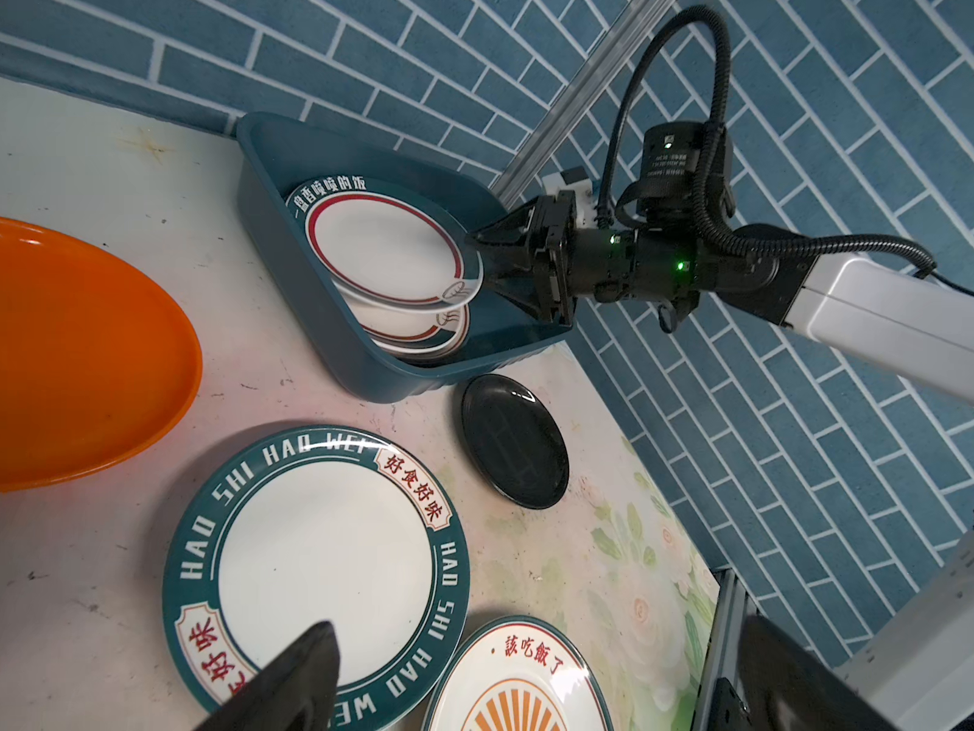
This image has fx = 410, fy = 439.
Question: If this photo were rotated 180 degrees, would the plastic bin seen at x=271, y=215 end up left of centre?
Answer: no

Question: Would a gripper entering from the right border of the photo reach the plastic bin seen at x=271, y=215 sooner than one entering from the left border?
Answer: no

